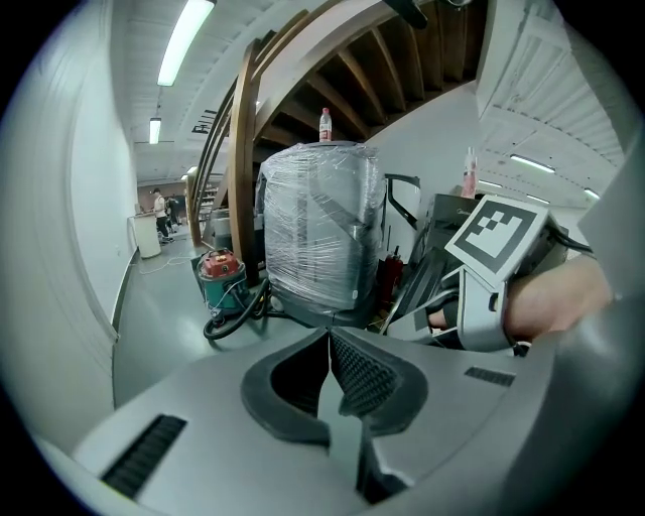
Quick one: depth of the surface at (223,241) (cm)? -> Roughly 129.6 centimetres
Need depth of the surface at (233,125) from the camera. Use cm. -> Roughly 83.4 centimetres
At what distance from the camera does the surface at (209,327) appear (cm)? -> Roughly 80.1 centimetres
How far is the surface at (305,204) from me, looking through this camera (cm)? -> Roughly 70.4 centimetres
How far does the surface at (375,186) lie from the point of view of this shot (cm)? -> Roughly 68.7 centimetres
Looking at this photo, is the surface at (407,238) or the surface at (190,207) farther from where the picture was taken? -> The surface at (190,207)
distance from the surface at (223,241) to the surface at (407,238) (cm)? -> Roughly 174.1 centimetres
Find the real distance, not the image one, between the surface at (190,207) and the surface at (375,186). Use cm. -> Roughly 286.3 centimetres
